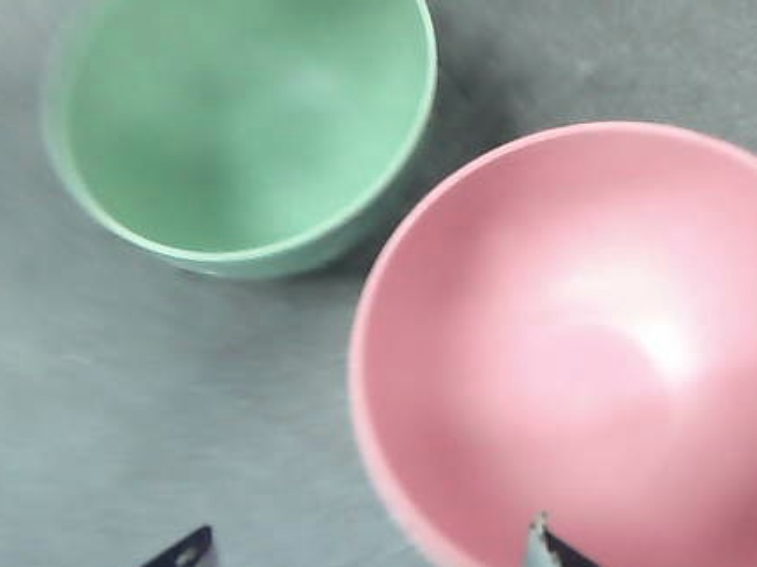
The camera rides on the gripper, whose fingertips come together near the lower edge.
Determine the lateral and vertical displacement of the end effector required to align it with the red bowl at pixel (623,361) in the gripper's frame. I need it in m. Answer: right: 0.098 metres; down: 0.028 metres
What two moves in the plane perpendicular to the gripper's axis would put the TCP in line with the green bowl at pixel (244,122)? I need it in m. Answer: left: 0.057 metres; up: 0.056 metres
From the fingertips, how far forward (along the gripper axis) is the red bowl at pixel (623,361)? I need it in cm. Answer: around 17.8 centimetres
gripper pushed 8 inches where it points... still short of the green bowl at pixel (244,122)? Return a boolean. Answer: true
